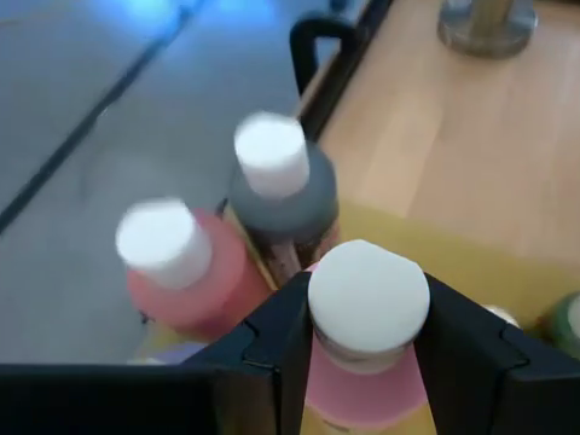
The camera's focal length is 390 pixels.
From this vantage point, how far off is the white cap seen at <365, 301>?
Approximately 87mm.
For this image, determine the depth of point <340, 328>.
84mm from the camera.
Report the depth value at point <100, 134>.
Point <100, 134> sits about 1643mm away.
What's the distance to point <297, 59> from the camera position?
426mm, roughly.
How far away does point <334, 133> sit from the point where this was shot?
Roughly 361mm from the viewpoint.
Please report the distance between the lens and point <477, 180>.
It's 314mm away.
Does point <48, 400> sit beyond the 50mm mark from the camera? Write 1 for yes and 0 for no.
0
